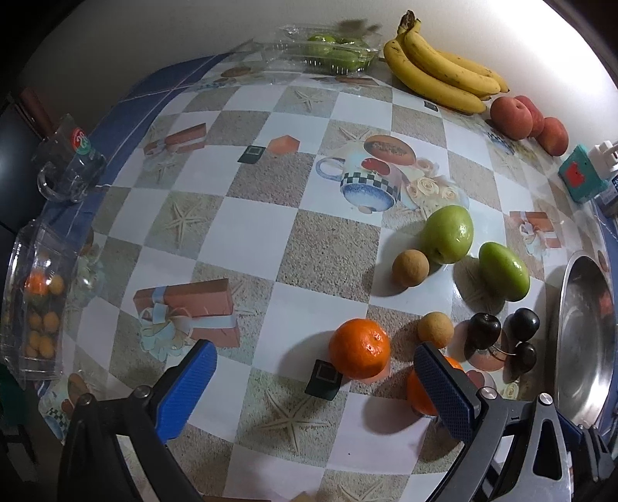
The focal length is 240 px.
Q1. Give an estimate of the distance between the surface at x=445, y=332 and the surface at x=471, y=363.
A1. That's roughly 5.0 cm.

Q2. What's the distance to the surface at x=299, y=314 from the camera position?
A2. I'd say 15.8 cm.

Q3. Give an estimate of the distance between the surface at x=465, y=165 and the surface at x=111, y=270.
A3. I'd say 38.2 cm.

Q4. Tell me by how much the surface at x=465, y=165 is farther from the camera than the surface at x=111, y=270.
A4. It's 3.2 cm deeper.

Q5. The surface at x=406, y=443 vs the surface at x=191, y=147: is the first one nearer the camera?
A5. Yes.

